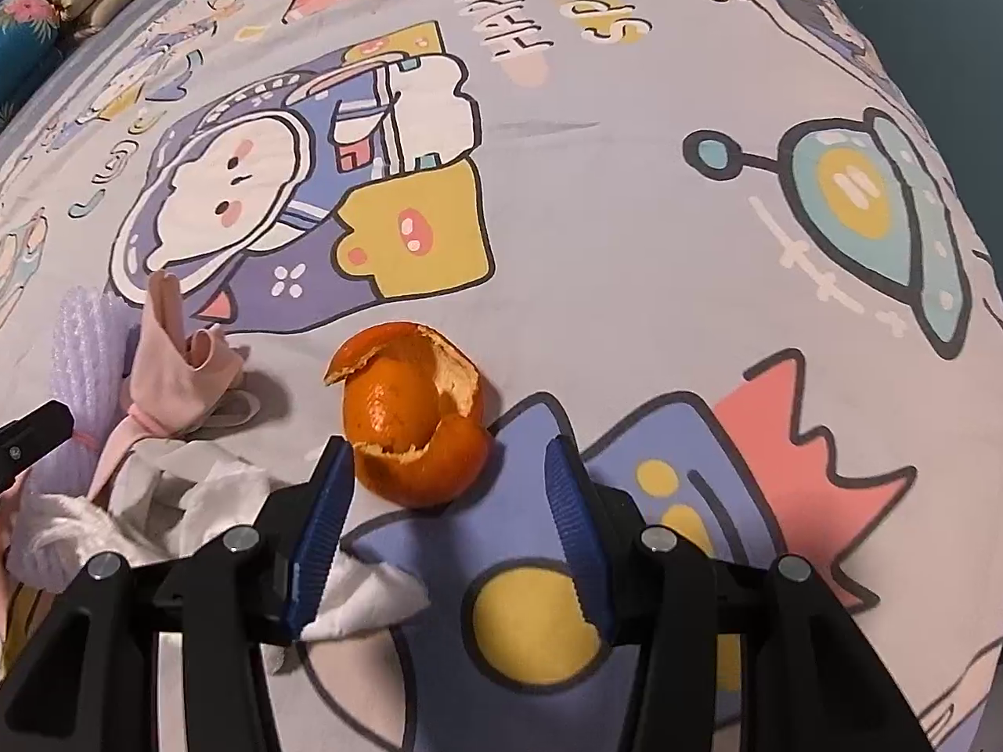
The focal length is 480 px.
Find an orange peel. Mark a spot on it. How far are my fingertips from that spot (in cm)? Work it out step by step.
Where the fingertips would meet: pixel (454, 456), depth ≈ 12.9 cm
Orange peel: pixel (414, 430), depth ≈ 13.9 cm
Ahead = object depth - fingertip depth = 13.9 - 12.9 = 1.0 cm
Right of the fingertips ≈ -1.2 cm
Down from the fingertips ≈ -0.5 cm
Straight-line distance = √(ahead² + right² + down²) = √(1.0² + (-1.2)² + (-0.5)²) = 1.6 cm
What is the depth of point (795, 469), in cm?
12.3
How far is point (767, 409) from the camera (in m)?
0.135
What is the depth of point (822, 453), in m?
0.121
